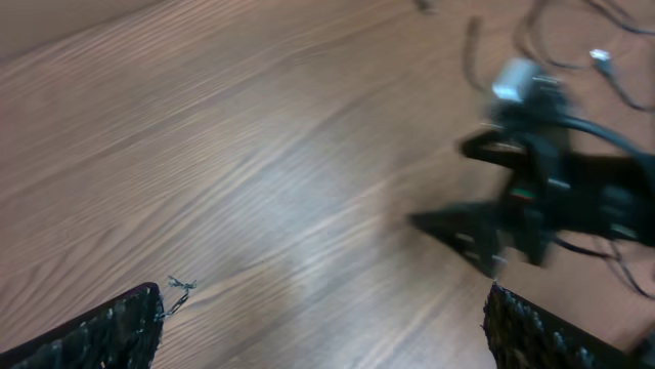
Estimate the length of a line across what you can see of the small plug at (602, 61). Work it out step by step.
Physical size ≈ 5.2 cm
Endpoints: (598, 49), (609, 76)
Size in the image = √((609 − 598)² + (76 − 49)²) = 29 px
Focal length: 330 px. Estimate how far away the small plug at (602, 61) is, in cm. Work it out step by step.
Distance = focal length × physical size / size in the image = 330 × 5.2 / 29 = 59.2 cm
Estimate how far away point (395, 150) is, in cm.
46.6
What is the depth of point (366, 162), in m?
0.456
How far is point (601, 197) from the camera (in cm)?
21.0
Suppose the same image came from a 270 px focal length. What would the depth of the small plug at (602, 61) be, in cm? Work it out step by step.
Distance = focal length × physical size / size in the image = 270 × 5.2 / 29 = 48.4 cm
